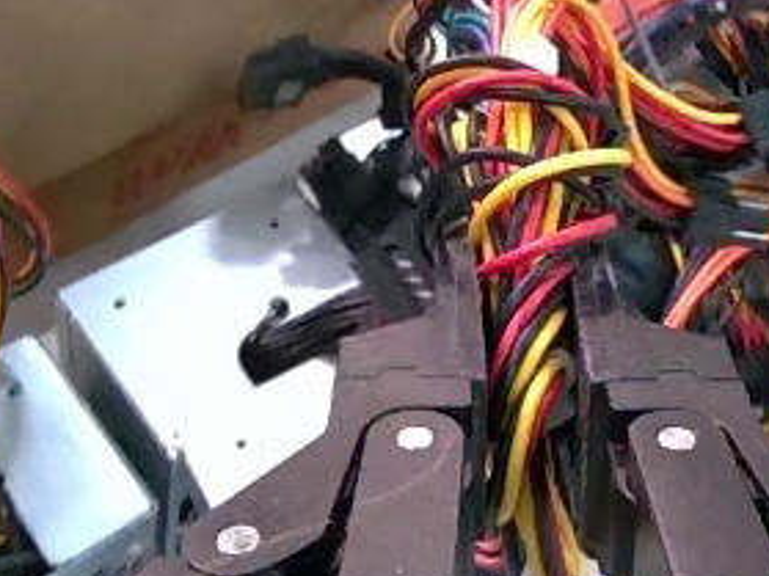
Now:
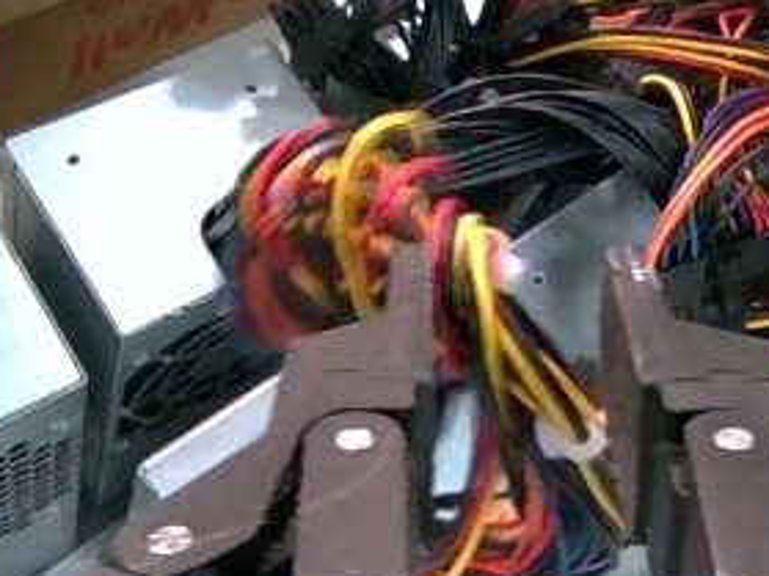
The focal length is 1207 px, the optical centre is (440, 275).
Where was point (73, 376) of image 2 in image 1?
[143, 506]
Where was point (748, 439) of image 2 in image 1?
on the gripper
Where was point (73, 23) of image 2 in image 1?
[116, 171]
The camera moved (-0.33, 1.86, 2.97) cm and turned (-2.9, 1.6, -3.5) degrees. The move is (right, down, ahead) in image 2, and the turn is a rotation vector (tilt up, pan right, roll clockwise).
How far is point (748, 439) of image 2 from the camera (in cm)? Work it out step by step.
Match in image 1: it moves with the camera, so can't triangulate
Depth ≈ 11.6 cm
